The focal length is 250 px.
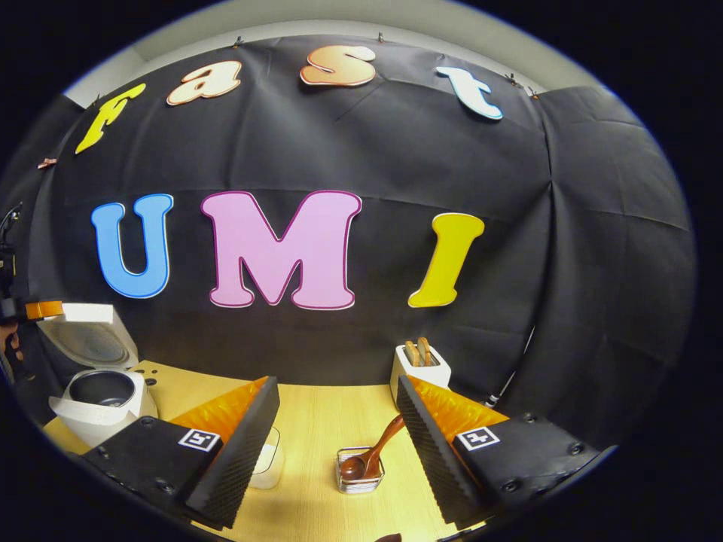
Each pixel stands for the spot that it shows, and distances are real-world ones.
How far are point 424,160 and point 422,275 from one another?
1.083 feet

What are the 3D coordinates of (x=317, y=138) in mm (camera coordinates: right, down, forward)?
(-89, -341, 462)

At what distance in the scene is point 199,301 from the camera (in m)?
0.505

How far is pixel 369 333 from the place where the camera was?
63.8 centimetres

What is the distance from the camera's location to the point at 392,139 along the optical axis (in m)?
0.497

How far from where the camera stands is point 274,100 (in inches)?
16.02

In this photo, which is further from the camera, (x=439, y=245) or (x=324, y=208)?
(x=439, y=245)

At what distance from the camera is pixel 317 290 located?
0.551 metres

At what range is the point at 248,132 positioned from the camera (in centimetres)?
41.7

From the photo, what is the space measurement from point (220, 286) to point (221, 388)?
15.68 inches

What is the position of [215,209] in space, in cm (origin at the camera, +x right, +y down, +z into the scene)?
(-31.7, -15.8, 44.5)

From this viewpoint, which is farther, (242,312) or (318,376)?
(318,376)

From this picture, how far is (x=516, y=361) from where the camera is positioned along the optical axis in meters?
0.639

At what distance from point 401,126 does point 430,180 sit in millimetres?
172

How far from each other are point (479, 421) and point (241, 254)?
0.529 metres

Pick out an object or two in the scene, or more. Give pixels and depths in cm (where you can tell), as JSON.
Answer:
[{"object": "rice cooker", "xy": [100, 403]}, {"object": "chopstick holder", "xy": [359, 489]}, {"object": "toaster", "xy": [428, 374], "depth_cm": 52.6}]

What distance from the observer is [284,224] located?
1.620ft
